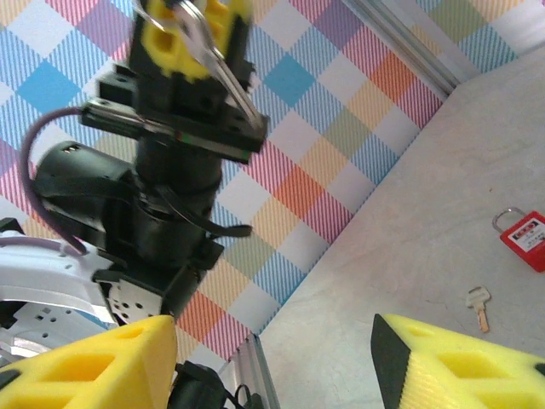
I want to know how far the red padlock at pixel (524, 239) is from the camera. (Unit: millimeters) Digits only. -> 297
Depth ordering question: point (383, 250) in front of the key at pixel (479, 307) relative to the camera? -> no
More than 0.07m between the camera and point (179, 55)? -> yes
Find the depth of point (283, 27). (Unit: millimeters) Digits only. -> 731
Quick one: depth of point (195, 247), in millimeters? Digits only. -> 248
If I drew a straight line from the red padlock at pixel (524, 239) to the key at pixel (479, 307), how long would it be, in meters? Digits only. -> 0.073
